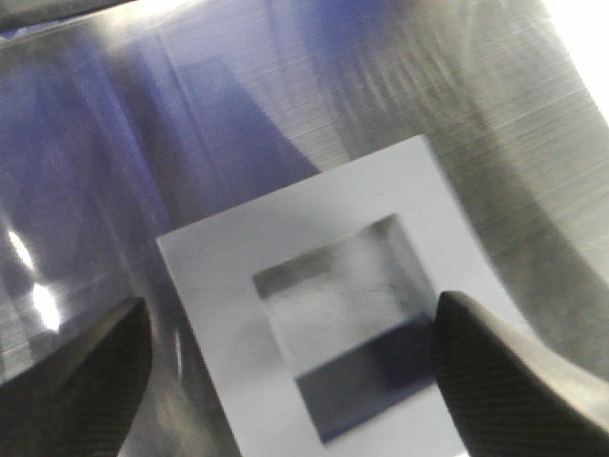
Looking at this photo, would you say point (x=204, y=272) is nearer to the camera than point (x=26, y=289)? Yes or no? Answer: yes
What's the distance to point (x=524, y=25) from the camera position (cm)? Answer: Seen from the camera, point (x=524, y=25) lies at a depth of 29.2 cm.
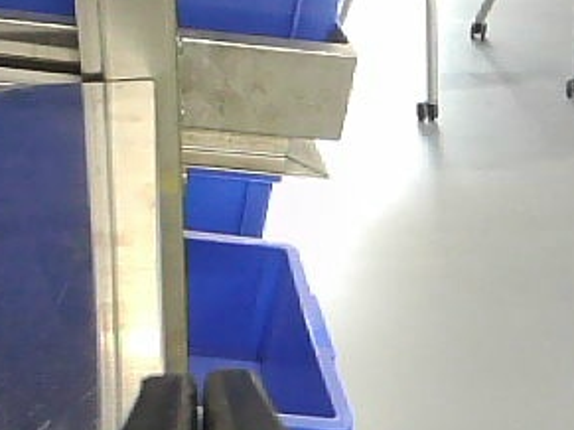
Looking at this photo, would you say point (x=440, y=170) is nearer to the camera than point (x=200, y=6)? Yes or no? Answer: no
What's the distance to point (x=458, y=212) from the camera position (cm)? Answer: Seen from the camera, point (x=458, y=212) lies at a depth of 210.8 cm.
